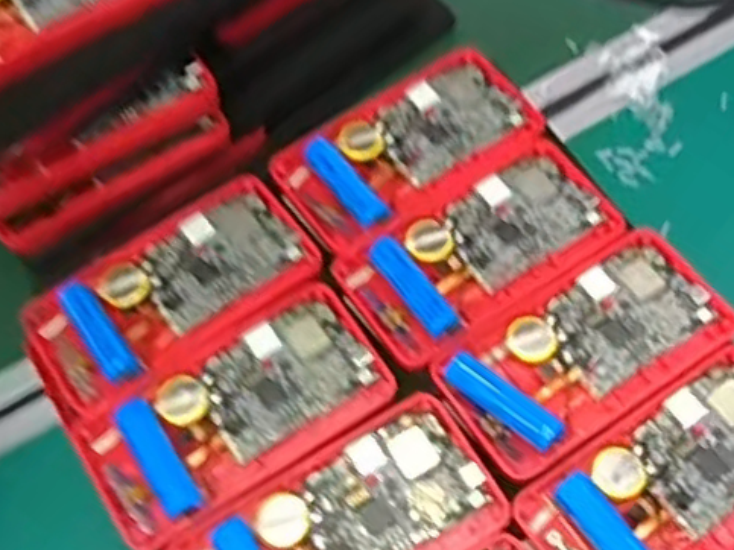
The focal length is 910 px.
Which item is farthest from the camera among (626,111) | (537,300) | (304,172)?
(626,111)

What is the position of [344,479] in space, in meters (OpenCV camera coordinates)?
(-0.009, 0.080, 0.352)

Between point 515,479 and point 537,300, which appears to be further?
point 537,300

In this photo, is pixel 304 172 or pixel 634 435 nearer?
pixel 634 435

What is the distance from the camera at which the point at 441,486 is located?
1.143 ft

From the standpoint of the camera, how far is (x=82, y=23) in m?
0.398

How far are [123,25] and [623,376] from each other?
0.863 ft

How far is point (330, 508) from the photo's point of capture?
13.66 inches

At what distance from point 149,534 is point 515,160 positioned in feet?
0.749

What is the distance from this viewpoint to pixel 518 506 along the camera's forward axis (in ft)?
1.113

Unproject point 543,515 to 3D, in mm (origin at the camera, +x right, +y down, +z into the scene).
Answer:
(67, 91, 338)

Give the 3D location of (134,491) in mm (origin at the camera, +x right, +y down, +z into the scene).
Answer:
(-91, 85, 355)

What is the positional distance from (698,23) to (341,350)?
0.918 ft

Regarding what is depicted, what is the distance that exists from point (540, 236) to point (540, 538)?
0.440 feet

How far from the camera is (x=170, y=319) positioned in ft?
1.279

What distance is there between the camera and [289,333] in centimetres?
38.1

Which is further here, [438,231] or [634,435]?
[438,231]

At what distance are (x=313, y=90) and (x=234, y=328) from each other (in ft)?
0.556

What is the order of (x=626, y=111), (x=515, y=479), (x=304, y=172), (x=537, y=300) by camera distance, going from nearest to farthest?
(x=515, y=479) → (x=537, y=300) → (x=304, y=172) → (x=626, y=111)

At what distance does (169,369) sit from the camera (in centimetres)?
37.6

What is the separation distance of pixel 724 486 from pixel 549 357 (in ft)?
0.273

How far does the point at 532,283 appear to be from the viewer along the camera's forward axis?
1.272ft

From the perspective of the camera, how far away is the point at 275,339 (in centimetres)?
38.0
